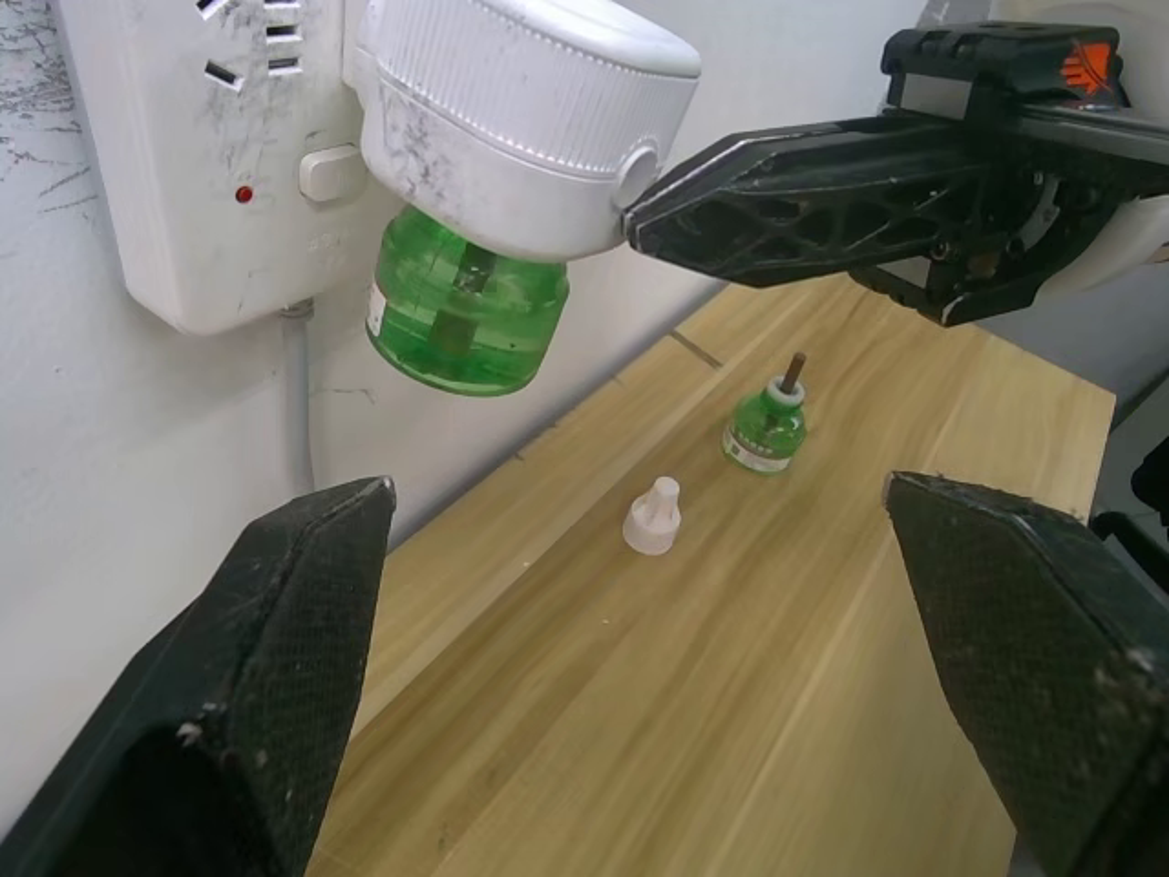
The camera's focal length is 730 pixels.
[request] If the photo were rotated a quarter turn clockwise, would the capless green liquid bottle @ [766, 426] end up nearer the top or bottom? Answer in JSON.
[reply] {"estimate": "bottom"}
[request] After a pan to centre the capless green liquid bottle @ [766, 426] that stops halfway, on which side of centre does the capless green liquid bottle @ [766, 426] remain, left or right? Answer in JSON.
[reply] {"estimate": "right"}
